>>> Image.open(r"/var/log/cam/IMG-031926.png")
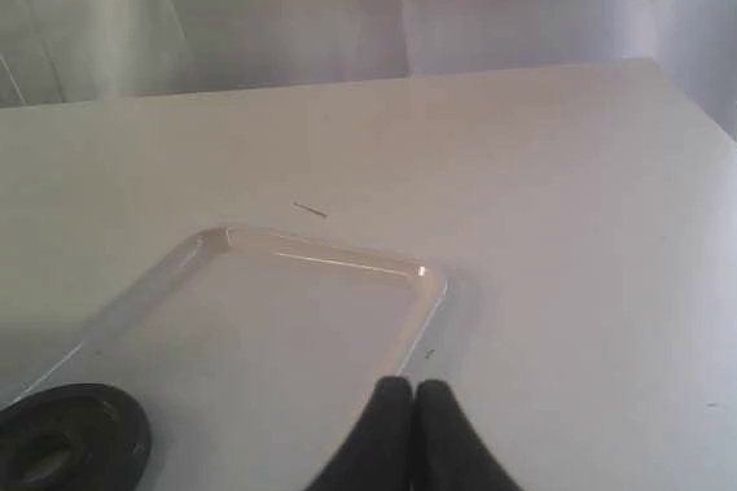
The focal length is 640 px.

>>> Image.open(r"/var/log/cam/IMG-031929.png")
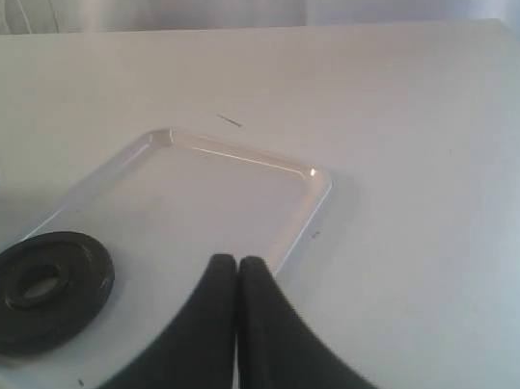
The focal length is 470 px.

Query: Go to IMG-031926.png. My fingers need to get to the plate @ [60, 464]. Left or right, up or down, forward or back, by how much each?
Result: 6.6 inches to the left / 5.3 inches down / 6.1 inches forward
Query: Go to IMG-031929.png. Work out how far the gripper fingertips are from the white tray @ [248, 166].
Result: Around 11.9 inches
